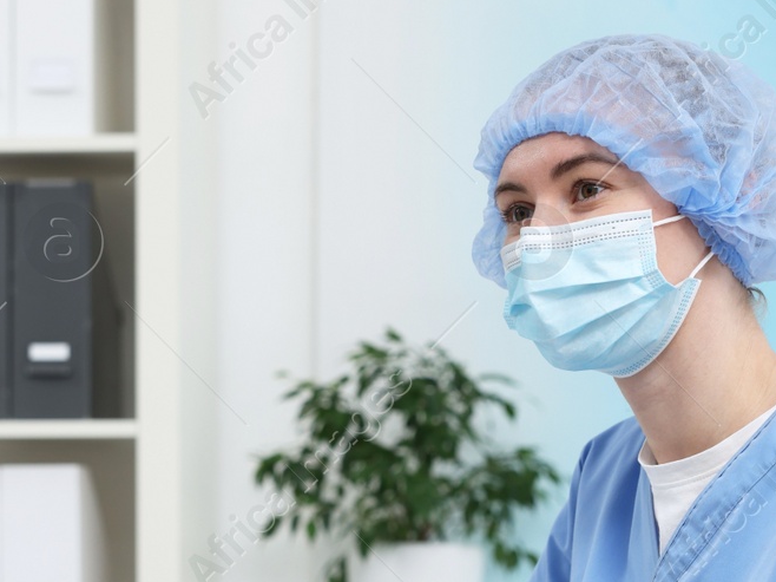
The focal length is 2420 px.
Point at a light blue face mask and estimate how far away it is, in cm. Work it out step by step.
Pixel: (594, 292)
Edges: (504, 276), (689, 307)
Size in pixels = √((689 - 504)² + (307 - 276)²) = 188 px
Real size ≈ 15.2 cm
Distance = focal length · real size / size in pixels = 2420 · 15.2 / 188 = 195.7 cm
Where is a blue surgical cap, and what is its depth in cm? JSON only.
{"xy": [672, 146], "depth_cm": 195.4}
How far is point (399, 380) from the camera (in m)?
2.876
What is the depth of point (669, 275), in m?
1.970
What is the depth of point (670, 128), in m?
1.945
